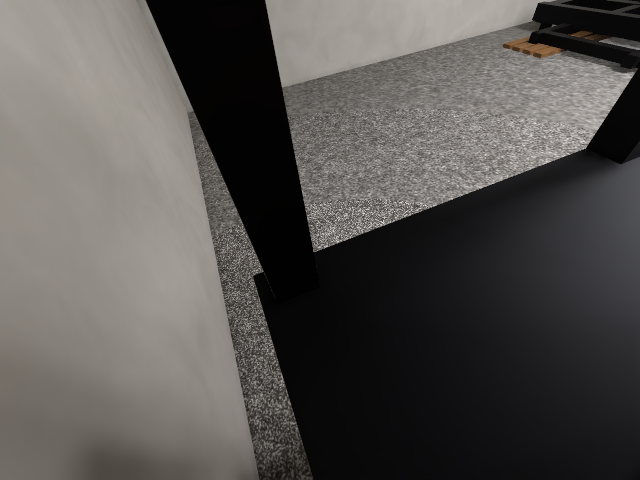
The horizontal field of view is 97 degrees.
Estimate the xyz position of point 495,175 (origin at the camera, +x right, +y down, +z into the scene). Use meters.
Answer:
(1.484, -0.545, 2.409)

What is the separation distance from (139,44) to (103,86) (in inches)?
62.61

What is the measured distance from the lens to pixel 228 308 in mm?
1826

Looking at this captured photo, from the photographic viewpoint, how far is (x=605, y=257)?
0.361 m

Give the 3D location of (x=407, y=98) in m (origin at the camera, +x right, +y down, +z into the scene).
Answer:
(1.088, -1.760, 3.544)

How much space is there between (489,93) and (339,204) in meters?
2.577

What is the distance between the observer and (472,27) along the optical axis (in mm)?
4709

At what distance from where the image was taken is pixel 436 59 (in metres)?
4.313

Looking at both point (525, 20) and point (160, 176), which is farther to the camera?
point (525, 20)

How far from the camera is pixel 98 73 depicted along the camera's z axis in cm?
114.2

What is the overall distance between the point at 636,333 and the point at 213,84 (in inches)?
18.02

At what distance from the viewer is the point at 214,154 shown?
20.5 centimetres

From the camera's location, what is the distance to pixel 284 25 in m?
3.714

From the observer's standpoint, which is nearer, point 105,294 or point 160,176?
point 105,294

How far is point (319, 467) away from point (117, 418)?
1.691 ft

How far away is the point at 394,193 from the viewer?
2.392 meters

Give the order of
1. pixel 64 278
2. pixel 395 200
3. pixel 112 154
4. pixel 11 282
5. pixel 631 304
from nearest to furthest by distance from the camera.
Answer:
1. pixel 631 304
2. pixel 11 282
3. pixel 64 278
4. pixel 112 154
5. pixel 395 200

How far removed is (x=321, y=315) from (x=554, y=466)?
0.243m

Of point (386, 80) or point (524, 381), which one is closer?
point (524, 381)

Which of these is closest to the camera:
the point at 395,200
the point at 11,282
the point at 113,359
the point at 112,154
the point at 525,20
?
the point at 11,282

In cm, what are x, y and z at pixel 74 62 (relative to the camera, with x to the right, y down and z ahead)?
(-82.6, -59.7, 95.9)

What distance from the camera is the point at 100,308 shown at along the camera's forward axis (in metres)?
0.624

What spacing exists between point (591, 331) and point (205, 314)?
4.488 ft
